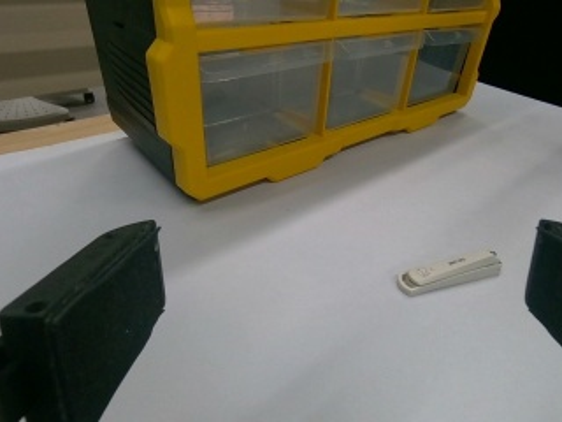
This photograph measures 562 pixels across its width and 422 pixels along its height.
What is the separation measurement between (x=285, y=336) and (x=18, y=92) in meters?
1.091

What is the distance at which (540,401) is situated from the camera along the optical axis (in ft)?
0.560

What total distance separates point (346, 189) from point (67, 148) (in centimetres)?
25.1

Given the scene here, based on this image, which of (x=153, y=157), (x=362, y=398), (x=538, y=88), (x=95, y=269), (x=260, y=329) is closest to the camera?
(x=95, y=269)

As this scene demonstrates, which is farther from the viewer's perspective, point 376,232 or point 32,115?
point 32,115

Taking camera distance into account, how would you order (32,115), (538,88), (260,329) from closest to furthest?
1. (260,329)
2. (538,88)
3. (32,115)

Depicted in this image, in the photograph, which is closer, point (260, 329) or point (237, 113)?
point (260, 329)

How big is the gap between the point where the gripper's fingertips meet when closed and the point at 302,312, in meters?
0.110

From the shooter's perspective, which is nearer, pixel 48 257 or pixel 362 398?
pixel 362 398

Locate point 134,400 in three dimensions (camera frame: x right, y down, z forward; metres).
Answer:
(-0.064, 0.082, 0.168)

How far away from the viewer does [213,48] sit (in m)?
0.231

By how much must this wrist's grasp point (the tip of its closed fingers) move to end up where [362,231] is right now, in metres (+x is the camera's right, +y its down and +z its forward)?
(0.042, 0.008, 0.159)

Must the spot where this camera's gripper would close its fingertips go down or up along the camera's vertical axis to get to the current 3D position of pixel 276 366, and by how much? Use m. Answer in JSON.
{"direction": "down", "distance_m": 0.068}

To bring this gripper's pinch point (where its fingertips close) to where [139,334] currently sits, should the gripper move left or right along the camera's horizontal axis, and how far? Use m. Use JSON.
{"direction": "left", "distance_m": 0.046}

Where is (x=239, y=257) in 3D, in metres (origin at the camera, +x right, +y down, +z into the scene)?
(-0.026, 0.030, 0.243)

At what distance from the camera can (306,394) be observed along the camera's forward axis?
17.2cm

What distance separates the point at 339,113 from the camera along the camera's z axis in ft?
1.136

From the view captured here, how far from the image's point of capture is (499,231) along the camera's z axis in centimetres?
27.7

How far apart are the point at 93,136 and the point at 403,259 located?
1.000 ft

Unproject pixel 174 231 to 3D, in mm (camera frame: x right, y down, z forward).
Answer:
(-72, 14, 262)

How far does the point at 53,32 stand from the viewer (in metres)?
0.952

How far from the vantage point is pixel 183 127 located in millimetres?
238

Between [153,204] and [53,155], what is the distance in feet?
0.404

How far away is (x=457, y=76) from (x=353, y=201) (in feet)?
0.888

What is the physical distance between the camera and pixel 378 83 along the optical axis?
36.3 cm

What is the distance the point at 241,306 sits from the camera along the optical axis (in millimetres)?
212

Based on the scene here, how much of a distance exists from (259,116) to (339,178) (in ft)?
0.291
